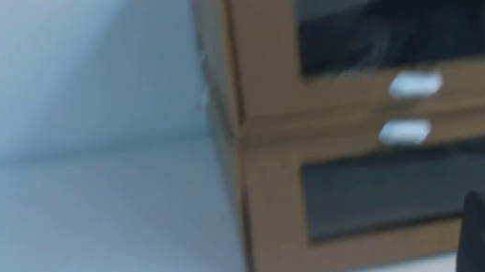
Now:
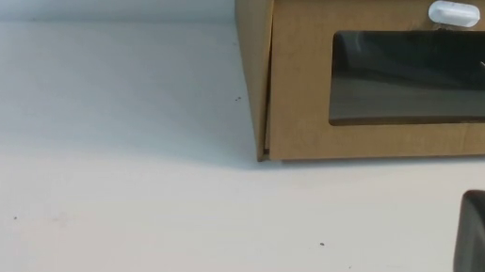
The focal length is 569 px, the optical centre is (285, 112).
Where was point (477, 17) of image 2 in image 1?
[425, 133]
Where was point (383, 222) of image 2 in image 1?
out of view
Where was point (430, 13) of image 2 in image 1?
[381, 139]
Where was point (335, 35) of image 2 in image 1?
[301, 165]
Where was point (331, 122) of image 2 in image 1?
[311, 242]
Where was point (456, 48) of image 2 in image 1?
[413, 159]
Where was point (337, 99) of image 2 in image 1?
[312, 221]
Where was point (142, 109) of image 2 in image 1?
[136, 245]
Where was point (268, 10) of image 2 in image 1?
[236, 156]
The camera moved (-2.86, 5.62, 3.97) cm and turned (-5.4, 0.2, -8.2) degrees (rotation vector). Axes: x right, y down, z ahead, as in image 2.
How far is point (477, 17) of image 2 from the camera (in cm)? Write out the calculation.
Same point in image 1: (425, 133)
Lens distortion: small
Corrected for the turn = (425, 133) rotated by (5.4, -0.2, 8.2) degrees = (422, 99)
Shift in y = 99 − 17 = 82 px
Pixels from centre = 99 − 112 = -13 px
Depth = (focal length × move down − pixels from centre × move ahead) / shift = (569 × 5.62 − (-13) × 3.97) / 82 = (3197.78 − (-51.61)) / 82 = 3249.39 / 82 = 39.6 cm
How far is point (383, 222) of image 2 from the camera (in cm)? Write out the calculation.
Same point in image 1: out of view, so can't triangulate
Depth ≈ 39.2 cm
